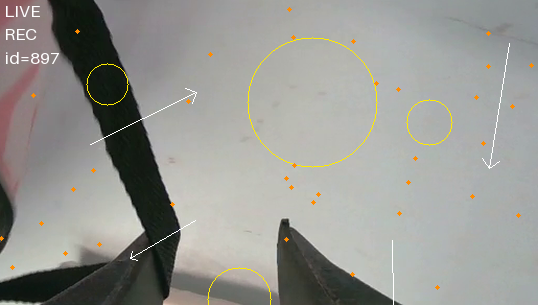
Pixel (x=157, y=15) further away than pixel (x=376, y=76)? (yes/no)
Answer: Yes
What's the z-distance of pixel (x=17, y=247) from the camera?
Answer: 369 mm
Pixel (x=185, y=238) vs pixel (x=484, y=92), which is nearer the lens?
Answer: Pixel (x=484, y=92)
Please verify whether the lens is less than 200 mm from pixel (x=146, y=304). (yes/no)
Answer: Yes
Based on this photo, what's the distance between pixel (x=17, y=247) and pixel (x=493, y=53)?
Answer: 382 mm
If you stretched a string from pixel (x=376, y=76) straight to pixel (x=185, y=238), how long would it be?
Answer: 167 mm
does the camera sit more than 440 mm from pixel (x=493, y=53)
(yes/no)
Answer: No
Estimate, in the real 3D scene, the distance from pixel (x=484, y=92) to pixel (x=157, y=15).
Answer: 214 mm
